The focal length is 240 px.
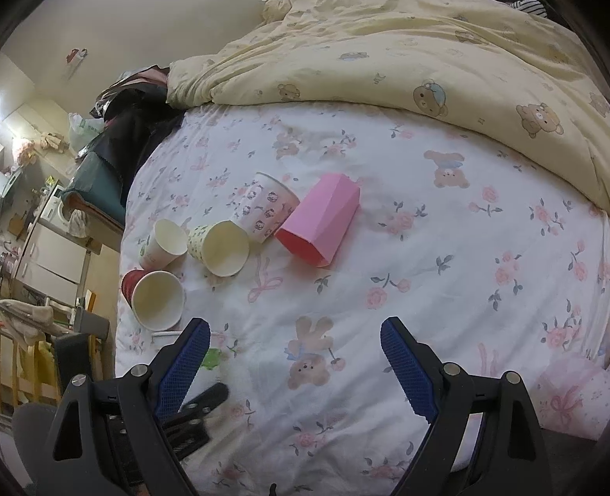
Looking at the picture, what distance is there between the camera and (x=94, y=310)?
53.80 inches

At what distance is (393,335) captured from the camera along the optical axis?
10.2cm

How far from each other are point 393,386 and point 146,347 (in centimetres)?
36.3

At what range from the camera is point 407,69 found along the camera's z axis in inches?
9.86

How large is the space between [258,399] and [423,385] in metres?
0.205

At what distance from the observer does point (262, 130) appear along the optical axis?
17.68 inches

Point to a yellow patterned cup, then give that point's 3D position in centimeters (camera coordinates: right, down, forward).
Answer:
(217,248), at (-10.4, 0.0, 27.5)

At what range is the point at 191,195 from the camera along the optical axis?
1.435ft

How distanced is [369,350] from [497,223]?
0.183 metres

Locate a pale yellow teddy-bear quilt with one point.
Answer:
(422, 53)

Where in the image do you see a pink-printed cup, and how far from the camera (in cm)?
(265,213), 27.2 cm

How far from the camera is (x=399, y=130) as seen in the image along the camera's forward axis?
0.956 ft

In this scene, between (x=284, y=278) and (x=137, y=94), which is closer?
(x=284, y=278)

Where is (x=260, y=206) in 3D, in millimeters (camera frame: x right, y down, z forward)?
(-51, -47, 270)

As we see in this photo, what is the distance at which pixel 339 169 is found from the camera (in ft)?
1.018

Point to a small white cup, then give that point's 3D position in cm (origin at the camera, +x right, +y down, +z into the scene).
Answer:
[164,244], at (-21.2, -0.7, 32.0)

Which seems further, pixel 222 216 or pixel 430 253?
pixel 222 216

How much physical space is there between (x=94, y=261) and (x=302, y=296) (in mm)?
2569

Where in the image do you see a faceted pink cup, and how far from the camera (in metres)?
(321, 223), 0.229 metres

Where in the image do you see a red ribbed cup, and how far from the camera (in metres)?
(153, 298), 0.281 metres

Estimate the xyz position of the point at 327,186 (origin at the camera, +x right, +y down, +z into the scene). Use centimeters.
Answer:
(2.5, -6.6, 25.2)

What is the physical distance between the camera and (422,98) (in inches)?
9.86

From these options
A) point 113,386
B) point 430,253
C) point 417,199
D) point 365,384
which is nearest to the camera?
point 113,386
